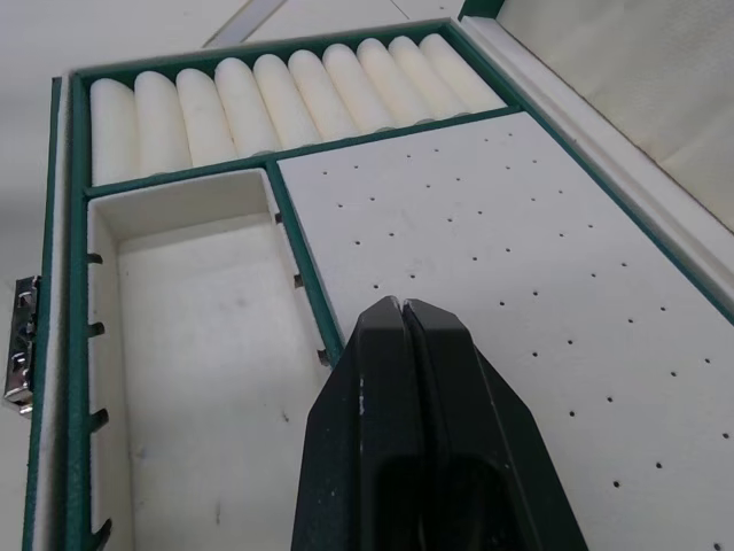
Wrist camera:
Would you say the point at (91,176) sits under 91 millimeters away from the camera? nope
From the camera, how far is the point at (350,94)? Depth: 165 millimeters.
Which lies at the greater depth: the point at (63,284) or the point at (478,386)? The point at (63,284) is the farther one.
Let me know the depth of the point at (705,311). Approximately 110 millimeters.
What depth would a depth sensor at the camera report for the point at (452,258)? 116 millimeters or so.
What distance separates the point at (526,181) from the camera? Close to 132 millimeters.
Give me the direct distance from the point at (452,258) to the point at (350,94). It's about 84 millimeters.
